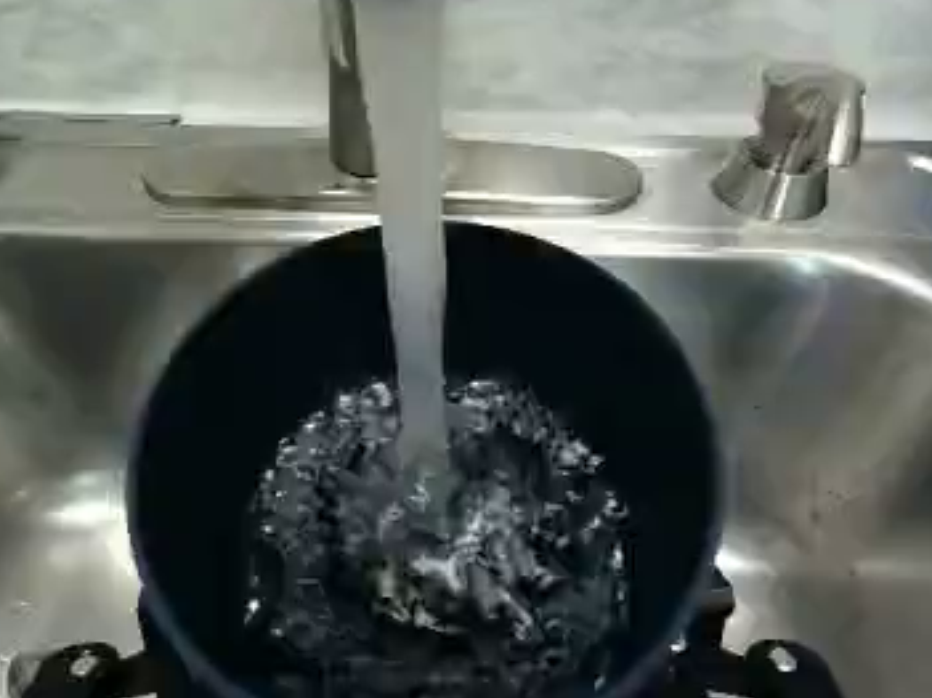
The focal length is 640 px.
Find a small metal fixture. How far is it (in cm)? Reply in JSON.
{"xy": [808, 136], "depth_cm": 28.0}
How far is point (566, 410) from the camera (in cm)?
13.4
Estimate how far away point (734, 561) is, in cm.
38.5
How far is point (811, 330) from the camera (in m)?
0.304
